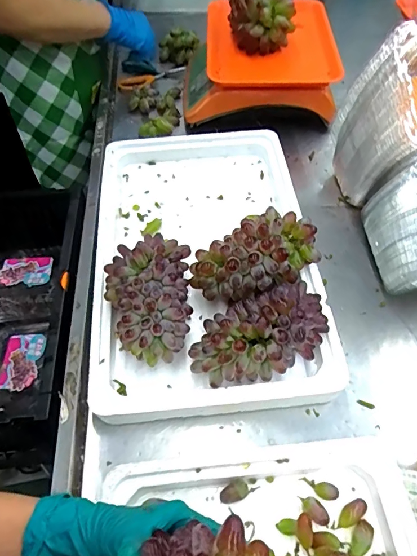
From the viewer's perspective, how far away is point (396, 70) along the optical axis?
49.0 cm

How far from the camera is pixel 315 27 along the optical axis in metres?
0.807

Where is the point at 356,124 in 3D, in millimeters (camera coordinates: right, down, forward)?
(219, -226, 591)

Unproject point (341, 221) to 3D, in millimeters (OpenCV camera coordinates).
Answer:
(223, -95, 670)

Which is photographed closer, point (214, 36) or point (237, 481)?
point (237, 481)

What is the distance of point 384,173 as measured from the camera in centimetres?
57.2

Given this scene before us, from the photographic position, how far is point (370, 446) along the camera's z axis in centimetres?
42.1

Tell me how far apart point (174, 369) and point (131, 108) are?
59.0 cm

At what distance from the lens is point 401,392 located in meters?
0.509

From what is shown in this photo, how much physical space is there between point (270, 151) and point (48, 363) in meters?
0.507

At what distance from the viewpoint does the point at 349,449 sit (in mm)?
421

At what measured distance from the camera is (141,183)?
71.2 cm

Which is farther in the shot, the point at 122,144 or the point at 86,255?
the point at 122,144

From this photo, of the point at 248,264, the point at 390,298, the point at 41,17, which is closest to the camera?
the point at 248,264

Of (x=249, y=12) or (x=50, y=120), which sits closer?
(x=249, y=12)

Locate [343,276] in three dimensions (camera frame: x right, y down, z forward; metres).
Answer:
(0.204, -0.002, 0.605)

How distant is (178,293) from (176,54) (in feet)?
2.295

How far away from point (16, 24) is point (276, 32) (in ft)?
1.424

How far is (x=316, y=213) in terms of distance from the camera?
2.206 ft

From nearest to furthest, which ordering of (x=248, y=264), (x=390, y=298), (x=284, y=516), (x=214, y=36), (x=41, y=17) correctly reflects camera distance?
(x=284, y=516), (x=248, y=264), (x=390, y=298), (x=41, y=17), (x=214, y=36)

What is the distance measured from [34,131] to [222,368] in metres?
0.684

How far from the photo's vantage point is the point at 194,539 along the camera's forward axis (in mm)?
254

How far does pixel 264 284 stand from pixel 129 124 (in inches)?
20.23
